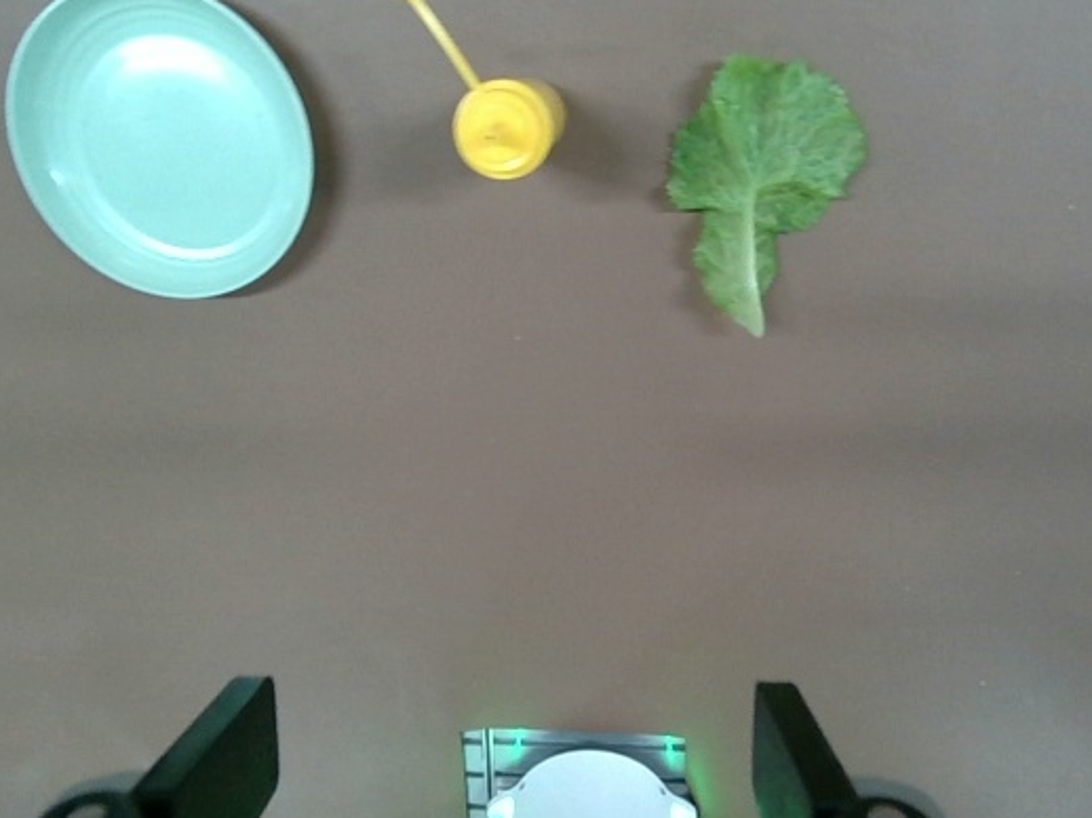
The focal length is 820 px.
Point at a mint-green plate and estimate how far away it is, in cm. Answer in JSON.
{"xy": [157, 121], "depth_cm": 54.2}
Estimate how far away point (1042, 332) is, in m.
0.563
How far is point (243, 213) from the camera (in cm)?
56.0
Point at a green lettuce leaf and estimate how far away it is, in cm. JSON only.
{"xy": [770, 148], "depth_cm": 51.6}
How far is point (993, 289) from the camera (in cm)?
55.5
